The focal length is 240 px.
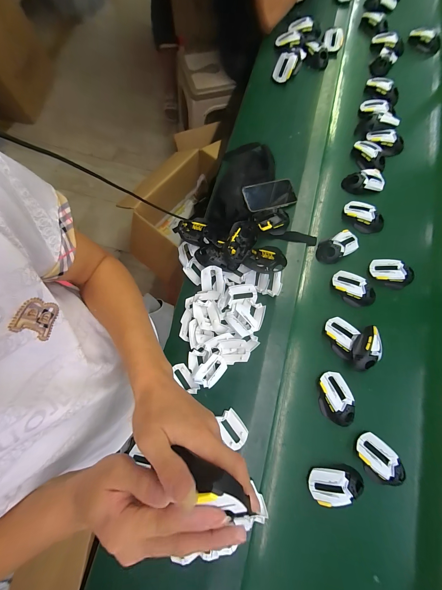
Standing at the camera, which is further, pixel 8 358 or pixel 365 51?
pixel 365 51

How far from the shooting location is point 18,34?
4.248ft

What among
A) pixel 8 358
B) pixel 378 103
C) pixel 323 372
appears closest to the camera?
pixel 8 358

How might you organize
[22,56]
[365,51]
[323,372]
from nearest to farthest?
[323,372], [365,51], [22,56]

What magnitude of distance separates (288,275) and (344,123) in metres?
0.56

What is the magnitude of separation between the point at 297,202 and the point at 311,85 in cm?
44.7

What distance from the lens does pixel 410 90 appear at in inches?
36.45

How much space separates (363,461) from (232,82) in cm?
150.8

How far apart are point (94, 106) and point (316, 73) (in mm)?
1417

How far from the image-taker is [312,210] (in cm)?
69.2

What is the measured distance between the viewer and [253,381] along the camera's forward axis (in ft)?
1.86

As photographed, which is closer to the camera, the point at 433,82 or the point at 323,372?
the point at 323,372

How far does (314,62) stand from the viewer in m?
0.81

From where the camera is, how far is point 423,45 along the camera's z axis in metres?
0.84

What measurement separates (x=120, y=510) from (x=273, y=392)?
42.8 centimetres

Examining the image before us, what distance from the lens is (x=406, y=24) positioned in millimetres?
950

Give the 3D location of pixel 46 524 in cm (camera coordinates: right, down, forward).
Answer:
(-17.5, 23.1, 23.9)

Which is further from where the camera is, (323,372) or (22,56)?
(22,56)

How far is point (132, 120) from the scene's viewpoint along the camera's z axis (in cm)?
156.5

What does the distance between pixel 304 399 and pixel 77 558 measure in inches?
31.14

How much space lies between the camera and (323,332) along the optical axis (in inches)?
23.42

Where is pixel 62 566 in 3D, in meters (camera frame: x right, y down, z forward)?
(-0.435, 0.747, 0.653)

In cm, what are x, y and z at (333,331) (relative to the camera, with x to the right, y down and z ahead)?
(27.6, 8.9, 58.4)
